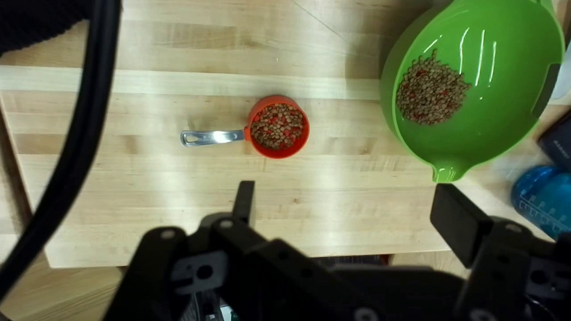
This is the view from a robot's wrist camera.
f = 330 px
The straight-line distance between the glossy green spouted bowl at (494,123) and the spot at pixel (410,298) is 40 centimetres.
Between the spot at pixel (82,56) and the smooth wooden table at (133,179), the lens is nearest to the spot at pixel (82,56).
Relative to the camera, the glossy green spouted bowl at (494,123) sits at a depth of 40 centimetres.
